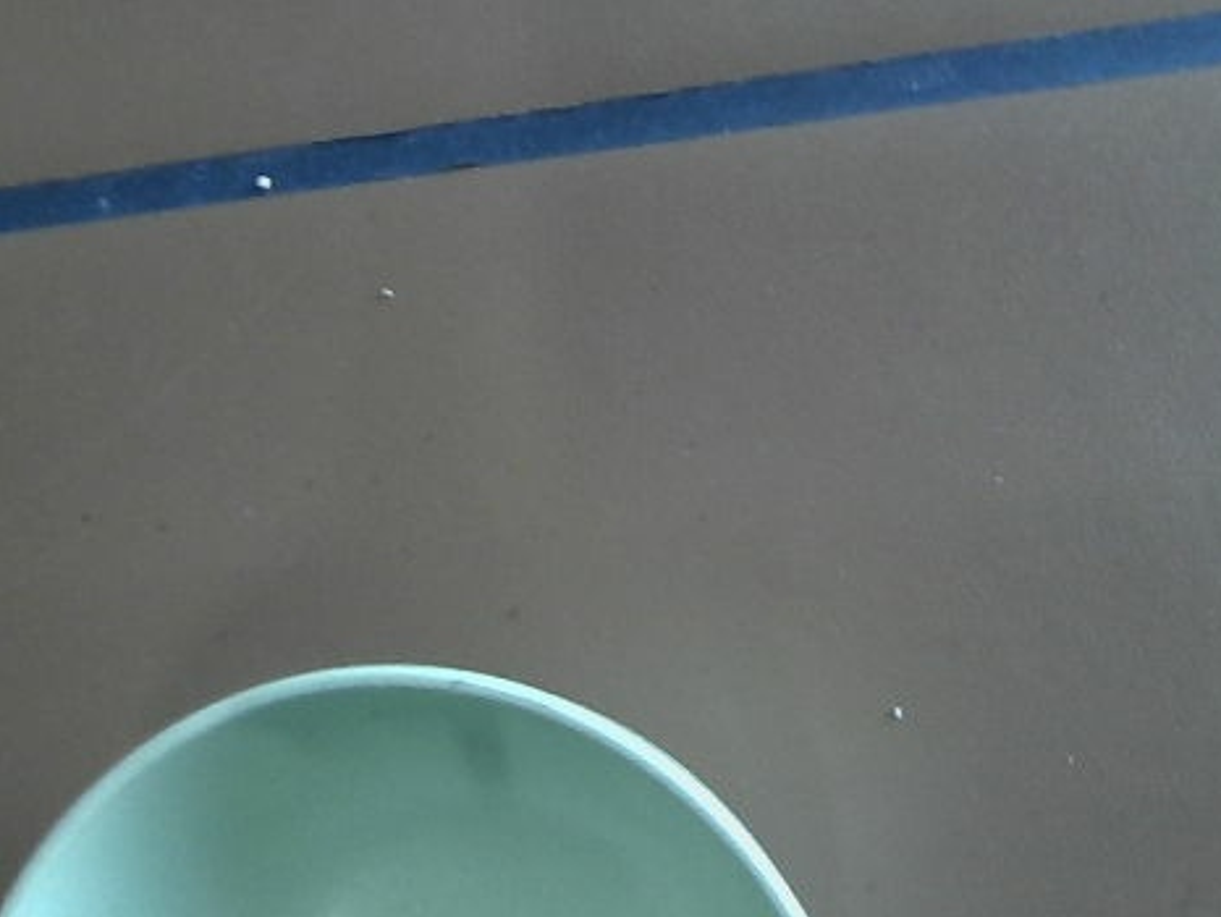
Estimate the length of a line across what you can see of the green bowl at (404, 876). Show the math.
Real size ≈ 10.9 cm
Opposite edges: (32, 855), (766, 855)
Apparent size = 766 - 32 = 734 px
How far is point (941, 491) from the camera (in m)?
0.22
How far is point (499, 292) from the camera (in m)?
0.23
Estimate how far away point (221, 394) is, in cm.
24.2
